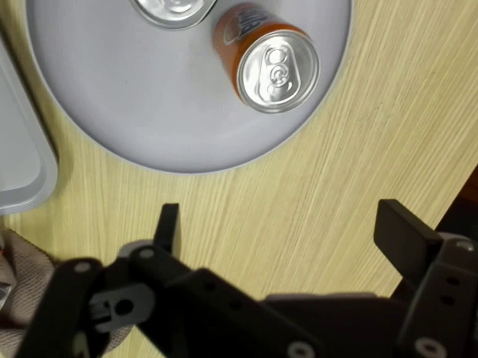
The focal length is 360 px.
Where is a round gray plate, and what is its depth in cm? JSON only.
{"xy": [134, 75], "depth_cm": 32.6}
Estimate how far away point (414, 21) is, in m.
0.324
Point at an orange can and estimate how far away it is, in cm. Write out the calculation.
Location: (265, 48)
Edges: (228, 74), (308, 35)
Span in the image = √((308 − 228)² + (74 − 35)²) = 89 px
Real span ≈ 5.3 cm
Depth = focal length × real span / span in the image = 360 × 5.3 / 89 = 21.4 cm
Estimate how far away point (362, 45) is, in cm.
33.2
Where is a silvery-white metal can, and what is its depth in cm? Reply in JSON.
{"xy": [177, 15], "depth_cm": 20.6}
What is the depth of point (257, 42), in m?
0.218
